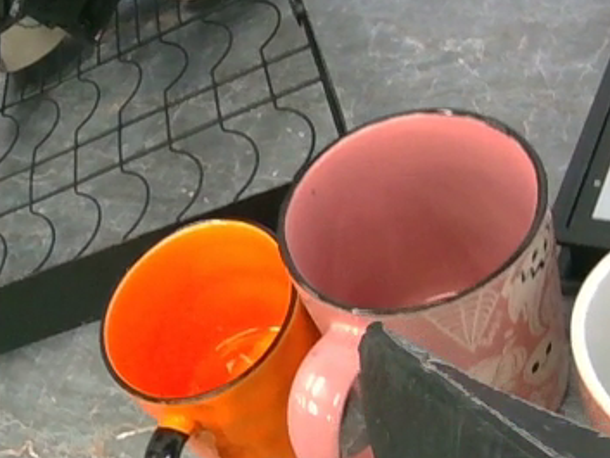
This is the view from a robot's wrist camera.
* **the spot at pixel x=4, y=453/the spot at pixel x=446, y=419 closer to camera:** spot at pixel x=446, y=419
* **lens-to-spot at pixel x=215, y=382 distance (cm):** 35.4
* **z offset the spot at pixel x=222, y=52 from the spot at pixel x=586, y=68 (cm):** 12.2
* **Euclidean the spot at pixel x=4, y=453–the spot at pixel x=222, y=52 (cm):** 32.5
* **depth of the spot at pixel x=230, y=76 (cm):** 49.8
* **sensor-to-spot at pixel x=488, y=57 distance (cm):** 46.5
